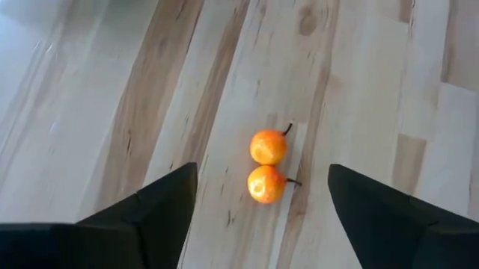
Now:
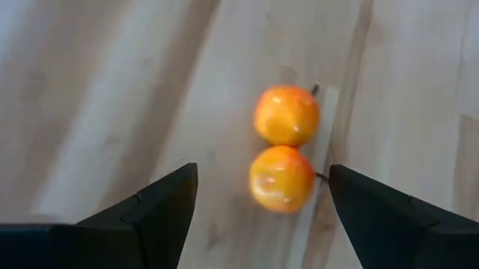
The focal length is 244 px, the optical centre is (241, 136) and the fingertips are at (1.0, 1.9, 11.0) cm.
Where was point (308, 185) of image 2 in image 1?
[282, 188]
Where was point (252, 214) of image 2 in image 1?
[252, 205]
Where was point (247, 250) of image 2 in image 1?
[249, 227]
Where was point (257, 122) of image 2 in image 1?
[251, 152]
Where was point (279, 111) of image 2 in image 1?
[262, 146]
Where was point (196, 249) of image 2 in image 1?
[217, 227]
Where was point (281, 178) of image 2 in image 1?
[265, 185]
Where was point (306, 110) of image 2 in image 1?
[277, 145]
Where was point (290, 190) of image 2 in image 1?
[270, 191]
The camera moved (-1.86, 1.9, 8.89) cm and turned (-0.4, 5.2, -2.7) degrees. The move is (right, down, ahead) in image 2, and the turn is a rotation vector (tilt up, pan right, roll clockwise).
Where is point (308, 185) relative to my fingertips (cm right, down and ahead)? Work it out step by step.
In image 1: (282, 188)
Lens distortion: small
Corrected for the turn = (282, 188) rotated by (0.4, -5.2, 2.7) degrees = (257, 187)
Disparity in x = 257 − 308 = -51 px
Pixels from centre = 257 − 241 = 16 px
Depth = (focal length × move right − pixels from centre × move ahead) ÷ disparity = (244 × (-1.86) − 16 × 8.89) ÷ (-51) = (-453.84 − 142.24) ÷ (-51) = -596.08 ÷ (-51) = 11.7 cm
Right of the camera = (x − centre x) × depth ÷ focal length = (308 − 241) × 11.7 ÷ 244 = 3.2 cm
Down from the camera = (y − centre y) × depth ÷ focal length = (185 − 136) × 11.7 ÷ 244 = 2.3 cm
Offset = (right, down, depth) − fingertips = (3.2, 2.3, 11.7) − (1.0, 1.9, 11.0) = (2.2, 0.4, 0.7) cm
Would the fingertips close on that exact spot? maybe
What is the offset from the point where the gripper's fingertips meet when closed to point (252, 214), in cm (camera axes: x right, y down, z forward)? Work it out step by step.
In image 1: (252, 205)
Lens distortion: small
Corrected for the turn = (252, 205) rotated by (0.4, -5.2, 2.7) degrees = (227, 203)
Disparity in x = 227 − 252 = -25 px
Pixels from centre = 227 − 241 = -14 px
Depth = (focal length × move right − pixels from centre × move ahead) ÷ disparity = (244 × (-1.86) − (-14) × 8.89) ÷ (-25) = (-453.84 − (-124.46)) ÷ (-25) = -329.38 ÷ (-25) = 13.2 cm
Right of the camera = (x − centre x) × depth ÷ focal length = (252 − 241) × 13.2 ÷ 244 = 0.6 cm
Down from the camera = (y − centre y) × depth ÷ focal length = (214 − 136) × 13.2 ÷ 244 = 4.2 cm
Offset = (right, down, depth) − fingertips = (0.6, 4.2, 13.2) − (1.0, 1.9, 11.0) = (-0.4, 2.3, 2.2) cm
Would the fingertips close on that exact spot? no
